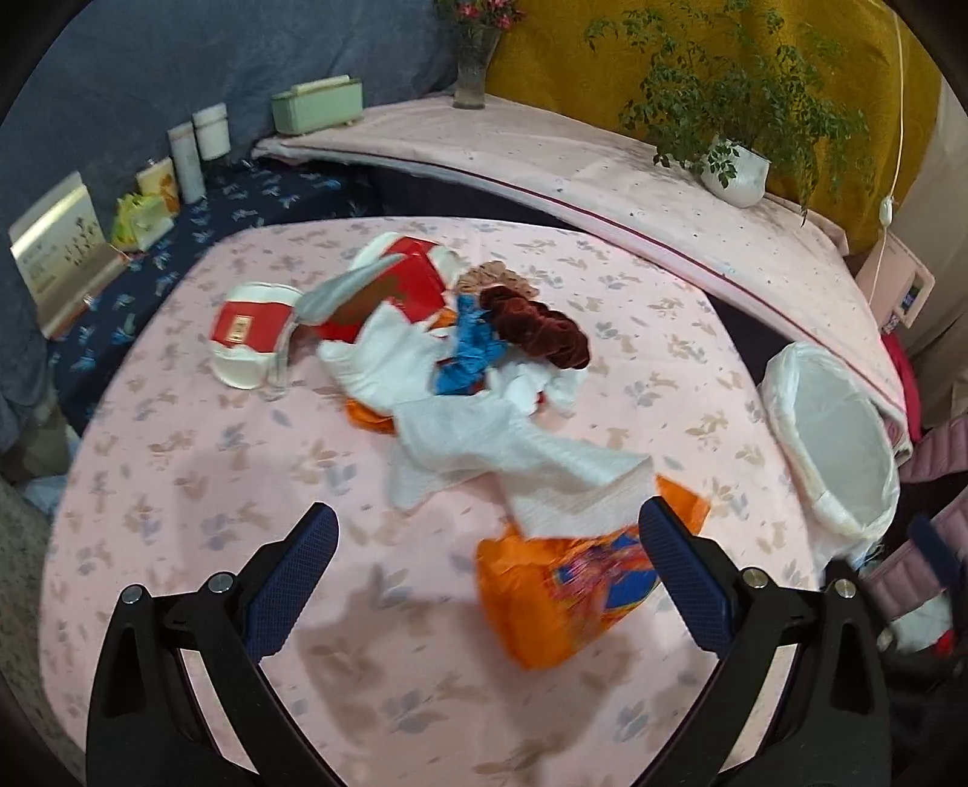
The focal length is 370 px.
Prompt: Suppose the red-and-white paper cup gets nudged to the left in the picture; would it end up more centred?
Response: no

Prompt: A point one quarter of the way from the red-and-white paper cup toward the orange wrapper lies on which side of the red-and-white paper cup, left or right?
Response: right

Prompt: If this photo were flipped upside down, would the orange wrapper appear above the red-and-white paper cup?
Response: yes

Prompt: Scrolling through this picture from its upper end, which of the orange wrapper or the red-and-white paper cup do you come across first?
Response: the red-and-white paper cup

